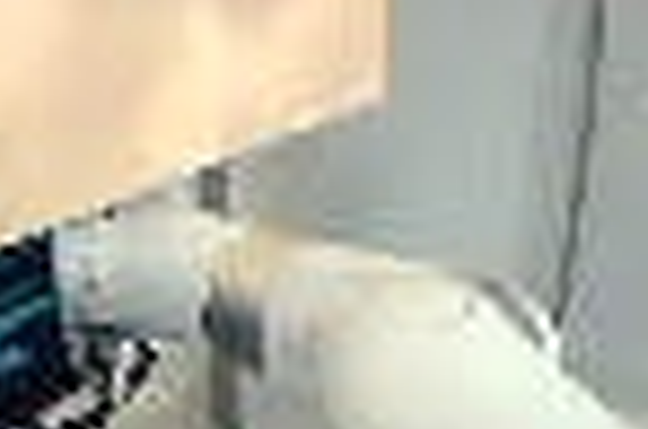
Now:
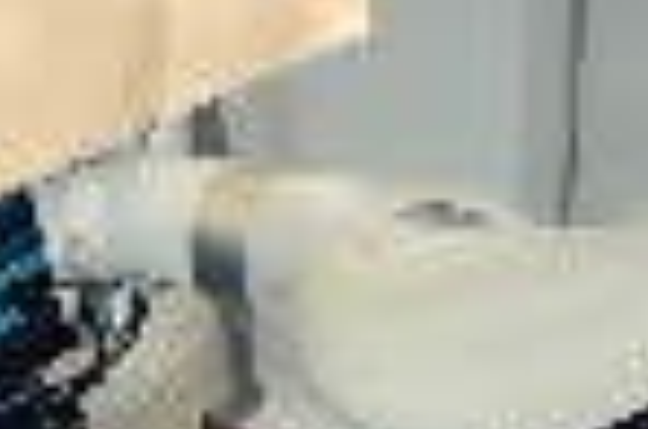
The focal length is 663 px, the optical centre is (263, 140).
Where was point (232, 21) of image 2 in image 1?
[254, 85]
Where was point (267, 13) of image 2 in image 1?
[288, 78]
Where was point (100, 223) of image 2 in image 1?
[114, 272]
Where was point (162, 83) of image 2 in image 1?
[184, 143]
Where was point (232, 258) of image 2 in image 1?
[246, 320]
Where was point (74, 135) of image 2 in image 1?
[98, 190]
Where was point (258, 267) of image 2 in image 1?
[274, 333]
